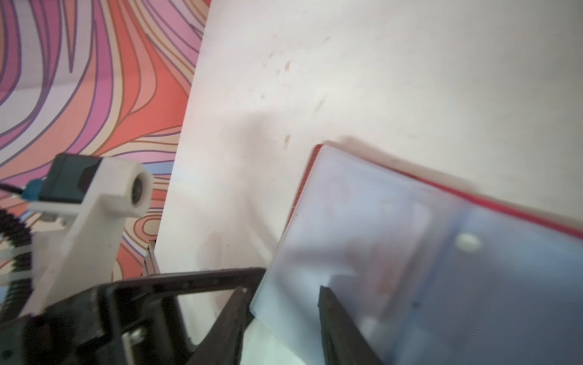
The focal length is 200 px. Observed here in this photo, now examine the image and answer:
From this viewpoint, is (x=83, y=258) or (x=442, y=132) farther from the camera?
(x=83, y=258)

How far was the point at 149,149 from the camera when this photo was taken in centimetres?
42.7

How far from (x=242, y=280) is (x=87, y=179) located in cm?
10.5

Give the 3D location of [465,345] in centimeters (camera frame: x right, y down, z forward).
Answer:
(6.2, 5.1, 6.7)

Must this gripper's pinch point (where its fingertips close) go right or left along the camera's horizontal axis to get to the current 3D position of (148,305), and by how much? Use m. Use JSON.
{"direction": "left", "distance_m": 0.062}

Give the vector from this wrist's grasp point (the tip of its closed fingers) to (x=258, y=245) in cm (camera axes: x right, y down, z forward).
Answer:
(-1.6, -0.3, 6.9)

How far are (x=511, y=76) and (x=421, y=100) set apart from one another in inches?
1.05

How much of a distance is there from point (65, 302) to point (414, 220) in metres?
0.15

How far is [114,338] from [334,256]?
10.1 centimetres

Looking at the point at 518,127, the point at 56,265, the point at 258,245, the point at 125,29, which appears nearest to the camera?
the point at 518,127

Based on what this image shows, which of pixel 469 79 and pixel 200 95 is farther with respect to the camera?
pixel 200 95

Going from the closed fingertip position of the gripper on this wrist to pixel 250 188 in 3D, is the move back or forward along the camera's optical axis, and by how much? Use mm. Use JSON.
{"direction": "forward", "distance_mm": 90}

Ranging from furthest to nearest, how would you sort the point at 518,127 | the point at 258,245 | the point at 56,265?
1. the point at 258,245
2. the point at 56,265
3. the point at 518,127

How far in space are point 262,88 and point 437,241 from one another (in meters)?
0.18

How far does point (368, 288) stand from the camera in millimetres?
86

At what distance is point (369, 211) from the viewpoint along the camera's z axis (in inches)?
3.64

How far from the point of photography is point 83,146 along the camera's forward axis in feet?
1.21

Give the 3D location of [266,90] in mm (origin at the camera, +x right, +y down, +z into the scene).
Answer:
(-12, -80, 192)

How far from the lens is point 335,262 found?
0.319 feet

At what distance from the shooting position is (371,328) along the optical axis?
0.275 feet

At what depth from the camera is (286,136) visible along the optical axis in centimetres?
15.8

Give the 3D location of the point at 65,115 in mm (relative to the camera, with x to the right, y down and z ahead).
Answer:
(-365, -107, 348)

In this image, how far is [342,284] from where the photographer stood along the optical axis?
0.09 meters

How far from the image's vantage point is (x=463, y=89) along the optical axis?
8.1 cm

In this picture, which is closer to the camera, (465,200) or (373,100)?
(465,200)

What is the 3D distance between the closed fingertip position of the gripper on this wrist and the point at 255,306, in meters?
0.03

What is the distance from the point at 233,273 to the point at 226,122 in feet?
0.58
